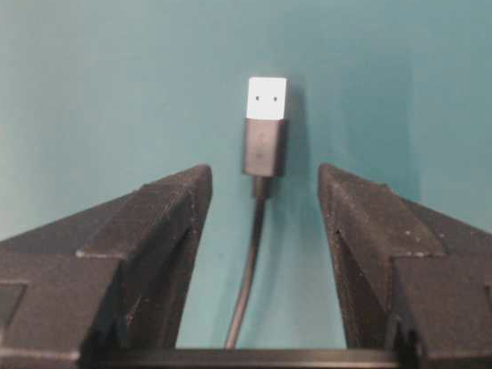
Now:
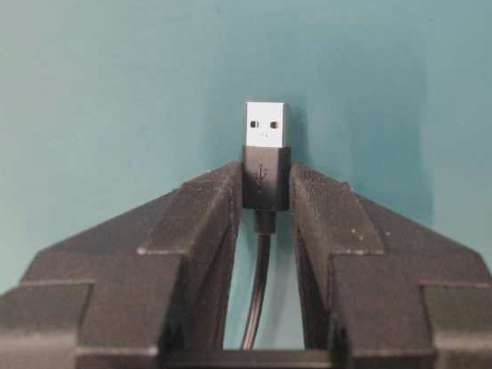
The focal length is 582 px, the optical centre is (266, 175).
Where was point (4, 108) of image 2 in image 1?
[32, 120]
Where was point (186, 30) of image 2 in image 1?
[185, 49]
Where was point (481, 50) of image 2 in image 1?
[434, 58]
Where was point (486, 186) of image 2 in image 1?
[447, 176]
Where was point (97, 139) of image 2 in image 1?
[110, 143]
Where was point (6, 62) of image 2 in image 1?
[36, 80]
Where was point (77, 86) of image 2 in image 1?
[94, 99]
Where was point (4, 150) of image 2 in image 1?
[32, 155]
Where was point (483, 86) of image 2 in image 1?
[438, 88]
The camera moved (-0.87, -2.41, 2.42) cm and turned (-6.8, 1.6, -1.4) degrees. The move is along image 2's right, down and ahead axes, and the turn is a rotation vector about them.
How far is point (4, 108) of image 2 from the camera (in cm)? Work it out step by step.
Same point in image 1: (32, 120)
Lens distortion: small
With the camera's turn undone = (32, 120) rotated by (6.8, -1.6, 1.4) degrees = (10, 42)
Shift in y = 42 - 108 = -66 px
Pixels from centre = 42 - 175 = -133 px
Depth = (focal length × move down - pixels from centre × move ahead) / shift = (582 × (-2.41) - (-133) × 2.42) / (-66) = (-1402.62 - (-321.86)) / (-66) = -1080.76 / (-66) = 16.4 cm
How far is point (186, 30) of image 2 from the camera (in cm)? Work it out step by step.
Same point in image 1: (185, 49)
Lens distortion: small
With the camera's turn undone = (185, 49) rotated by (6.8, -1.6, 1.4) degrees = (169, -29)
Shift in y = -29 - 30 = -59 px
Pixels from centre = -29 - 175 = -204 px
Depth = (focal length × move down - pixels from centre × move ahead) / shift = (582 × (-2.41) - (-204) × 2.42) / (-59) = (-1402.62 - (-493.68)) / (-59) = -908.94 / (-59) = 15.4 cm
